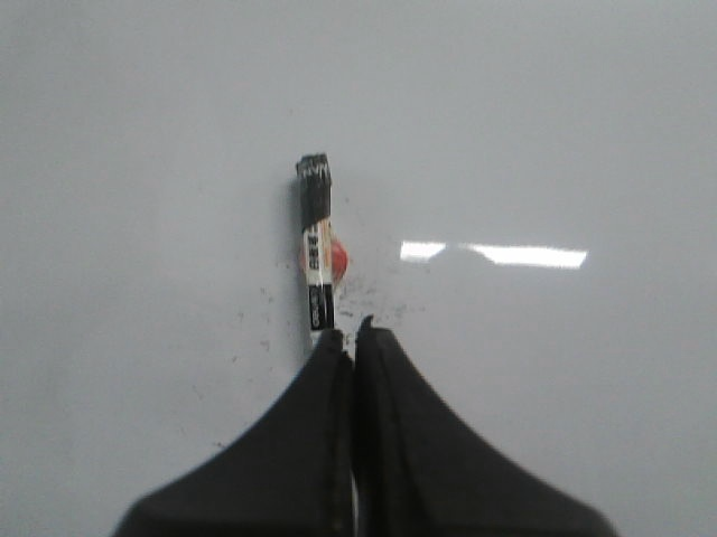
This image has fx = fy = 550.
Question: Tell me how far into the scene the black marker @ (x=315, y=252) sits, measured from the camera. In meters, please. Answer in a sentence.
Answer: The camera depth at the black marker @ (x=315, y=252) is 0.321 m.

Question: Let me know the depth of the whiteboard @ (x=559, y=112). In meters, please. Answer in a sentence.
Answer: Looking through the camera, the whiteboard @ (x=559, y=112) is about 0.354 m away.

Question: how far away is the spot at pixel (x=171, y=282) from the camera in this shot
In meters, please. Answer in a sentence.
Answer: In camera coordinates, the spot at pixel (x=171, y=282) has a depth of 0.346 m.

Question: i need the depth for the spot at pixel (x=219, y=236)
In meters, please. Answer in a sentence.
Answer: The photo places the spot at pixel (x=219, y=236) at a depth of 0.348 m.

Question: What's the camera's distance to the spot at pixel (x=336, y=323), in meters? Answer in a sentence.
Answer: From the lens, the spot at pixel (x=336, y=323) is about 0.346 m away.

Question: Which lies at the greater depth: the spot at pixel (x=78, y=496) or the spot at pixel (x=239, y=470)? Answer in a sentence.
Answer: Checking the spot at pixel (x=78, y=496) against the spot at pixel (x=239, y=470), the farther from the camera turns out to be the spot at pixel (x=78, y=496).

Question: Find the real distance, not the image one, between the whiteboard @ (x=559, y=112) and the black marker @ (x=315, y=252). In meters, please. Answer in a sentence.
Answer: A string stretched from the whiteboard @ (x=559, y=112) to the black marker @ (x=315, y=252) would measure 0.181 m.

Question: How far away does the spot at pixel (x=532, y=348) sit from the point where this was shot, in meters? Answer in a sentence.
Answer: The estimated depth of the spot at pixel (x=532, y=348) from the camera is 0.345 m.

